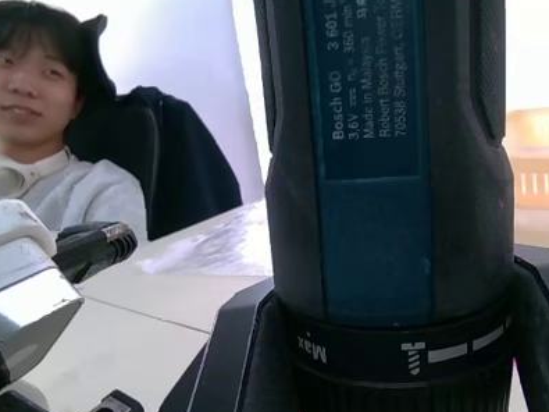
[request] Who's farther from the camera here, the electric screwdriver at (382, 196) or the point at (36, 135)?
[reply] The point at (36, 135).
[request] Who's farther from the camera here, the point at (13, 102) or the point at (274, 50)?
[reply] The point at (13, 102).
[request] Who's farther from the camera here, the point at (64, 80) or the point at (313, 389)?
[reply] The point at (64, 80).
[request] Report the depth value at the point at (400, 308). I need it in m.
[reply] ~0.071 m.
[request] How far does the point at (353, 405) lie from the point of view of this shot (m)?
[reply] ~0.077 m.
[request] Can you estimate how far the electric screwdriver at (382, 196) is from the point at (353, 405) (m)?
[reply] ~0.032 m.
